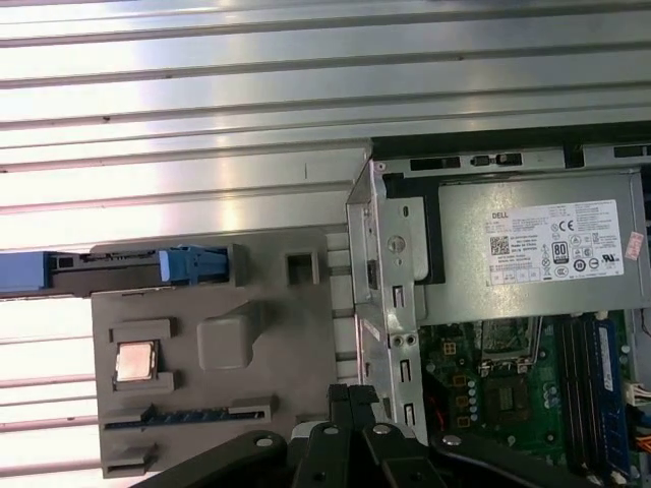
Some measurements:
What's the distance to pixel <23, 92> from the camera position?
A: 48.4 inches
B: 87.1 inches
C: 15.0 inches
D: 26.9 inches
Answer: C
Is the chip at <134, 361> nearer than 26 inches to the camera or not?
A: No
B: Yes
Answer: B
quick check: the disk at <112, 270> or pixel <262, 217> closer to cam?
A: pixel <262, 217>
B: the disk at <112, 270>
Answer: B
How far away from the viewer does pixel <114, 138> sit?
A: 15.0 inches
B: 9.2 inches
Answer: A
